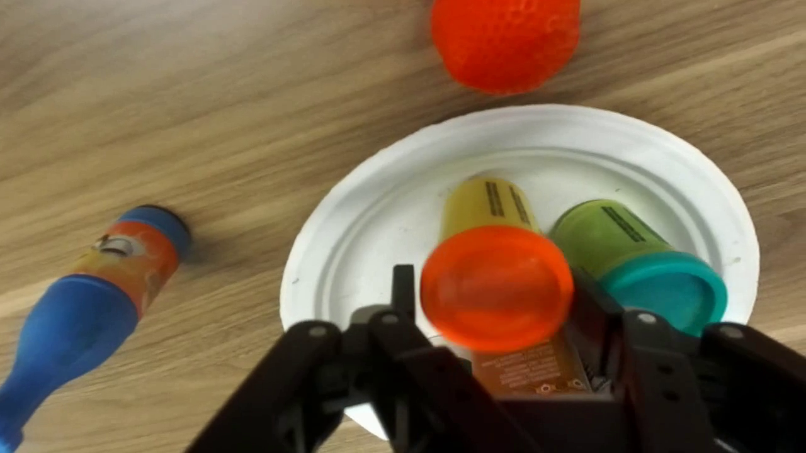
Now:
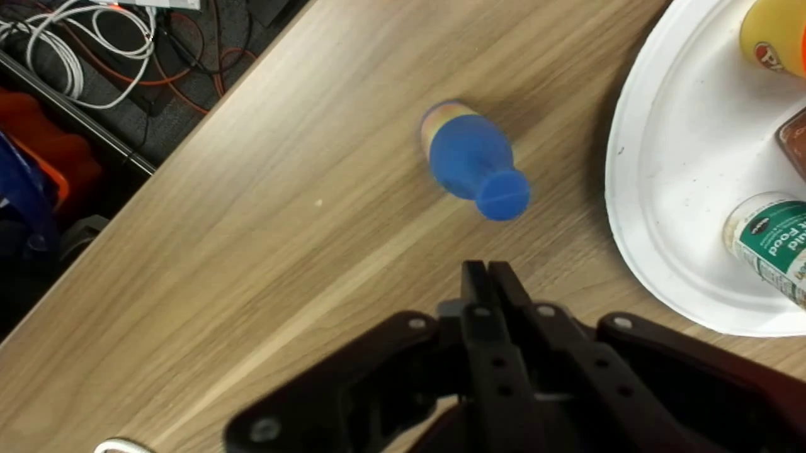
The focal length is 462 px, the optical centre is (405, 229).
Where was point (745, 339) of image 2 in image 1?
hidden
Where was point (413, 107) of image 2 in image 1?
[92, 154]
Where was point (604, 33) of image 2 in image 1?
[314, 152]
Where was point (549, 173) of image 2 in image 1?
[248, 262]
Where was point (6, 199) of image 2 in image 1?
out of view
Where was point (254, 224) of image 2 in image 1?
out of view
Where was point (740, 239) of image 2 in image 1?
hidden
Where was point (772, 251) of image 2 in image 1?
hidden
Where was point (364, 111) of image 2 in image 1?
[29, 137]
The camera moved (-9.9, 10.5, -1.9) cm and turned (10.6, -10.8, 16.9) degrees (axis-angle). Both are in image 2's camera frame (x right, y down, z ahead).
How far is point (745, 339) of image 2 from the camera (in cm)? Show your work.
Same point in image 1: hidden, so can't triangulate
Depth by eye: about 28.7 cm
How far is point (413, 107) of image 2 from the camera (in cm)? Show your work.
Same point in image 1: (92, 154)
Lens distortion: small
With the camera's turn undone = (92, 154) rotated by (-10.6, 10.8, -16.9) degrees = (209, 315)
Shift in y = 315 - 107 = 208 px
Pixels from centre = 315 - 229 = 86 px
Depth = (focal length * move down - pixels from centre * move ahead) / shift = (462 * 10.5 - 86 * (-1.9)) / 208 = (4851 - (-163.4)) / 208 = 5014.4 / 208 = 24.1 cm
